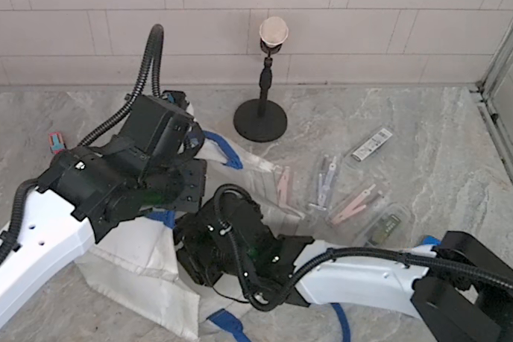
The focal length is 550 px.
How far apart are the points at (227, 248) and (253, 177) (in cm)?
20.4
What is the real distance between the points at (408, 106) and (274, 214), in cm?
47.3
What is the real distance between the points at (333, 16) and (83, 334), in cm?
76.1
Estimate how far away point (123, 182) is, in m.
0.508
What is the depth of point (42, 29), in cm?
114.4
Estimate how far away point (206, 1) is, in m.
1.101
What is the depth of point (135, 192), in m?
0.528
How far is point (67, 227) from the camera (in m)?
0.476
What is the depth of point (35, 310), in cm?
89.7
